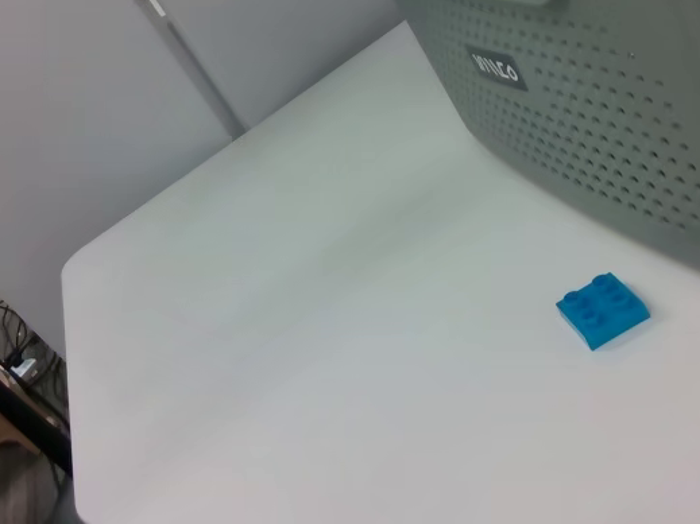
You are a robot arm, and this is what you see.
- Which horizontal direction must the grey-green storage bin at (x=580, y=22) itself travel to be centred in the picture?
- left
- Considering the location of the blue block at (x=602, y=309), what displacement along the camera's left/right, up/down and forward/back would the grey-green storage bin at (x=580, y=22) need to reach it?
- right 34 mm; down 118 mm; forward 77 mm
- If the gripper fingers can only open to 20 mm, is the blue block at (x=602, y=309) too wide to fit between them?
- yes
